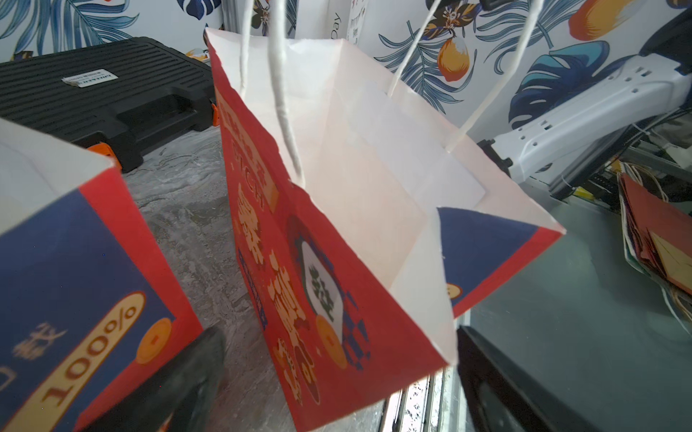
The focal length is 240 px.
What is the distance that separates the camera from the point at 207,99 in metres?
0.459

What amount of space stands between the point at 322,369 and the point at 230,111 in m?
0.163

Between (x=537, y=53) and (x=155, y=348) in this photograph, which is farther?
(x=537, y=53)

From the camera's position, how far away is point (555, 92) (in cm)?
53.0

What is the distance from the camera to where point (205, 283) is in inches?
12.30

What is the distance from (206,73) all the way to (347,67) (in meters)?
0.445

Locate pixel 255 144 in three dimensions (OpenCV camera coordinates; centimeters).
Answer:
(-5.0, -3.7, 13.1)

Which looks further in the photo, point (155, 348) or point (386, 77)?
point (386, 77)

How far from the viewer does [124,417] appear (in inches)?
2.30

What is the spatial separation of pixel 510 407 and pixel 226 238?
0.361 meters

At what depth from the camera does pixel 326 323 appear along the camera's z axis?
0.400ft

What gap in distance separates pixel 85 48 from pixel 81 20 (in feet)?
0.160

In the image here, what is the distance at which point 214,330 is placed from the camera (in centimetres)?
9.3

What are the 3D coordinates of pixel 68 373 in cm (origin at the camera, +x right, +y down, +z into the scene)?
(-10.1, 5.4, 8.9)

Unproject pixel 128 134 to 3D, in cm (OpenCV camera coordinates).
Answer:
(-32.9, -11.6, 35.5)

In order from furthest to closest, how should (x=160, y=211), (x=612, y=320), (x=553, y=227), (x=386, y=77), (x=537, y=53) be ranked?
(x=537, y=53) → (x=612, y=320) → (x=160, y=211) → (x=386, y=77) → (x=553, y=227)

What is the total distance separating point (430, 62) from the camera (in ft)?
1.923

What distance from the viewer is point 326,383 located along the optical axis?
152 mm

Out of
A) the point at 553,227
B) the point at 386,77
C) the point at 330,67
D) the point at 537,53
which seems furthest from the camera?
the point at 537,53

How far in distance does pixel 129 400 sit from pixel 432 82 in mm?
715

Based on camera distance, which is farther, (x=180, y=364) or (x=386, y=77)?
(x=386, y=77)

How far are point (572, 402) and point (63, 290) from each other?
49.4 cm

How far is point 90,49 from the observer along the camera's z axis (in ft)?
1.483
